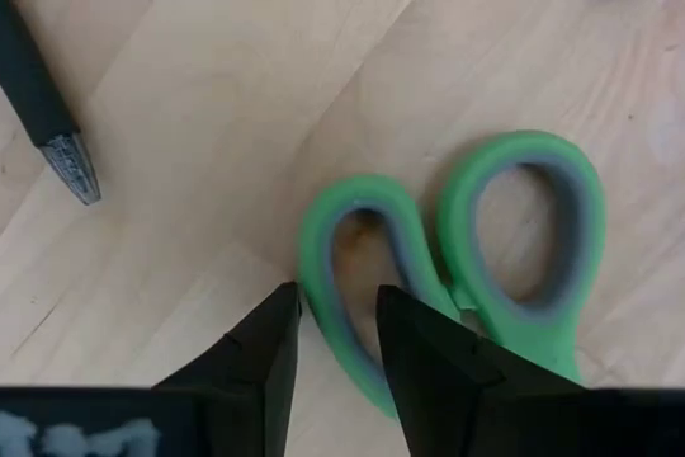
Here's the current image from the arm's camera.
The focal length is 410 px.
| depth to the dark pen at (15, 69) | 9 cm |
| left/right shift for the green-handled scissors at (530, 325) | right by 5 cm |
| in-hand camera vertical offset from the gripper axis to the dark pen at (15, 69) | up by 6 cm |
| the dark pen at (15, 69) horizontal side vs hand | left |
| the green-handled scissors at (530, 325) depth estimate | 10 cm |
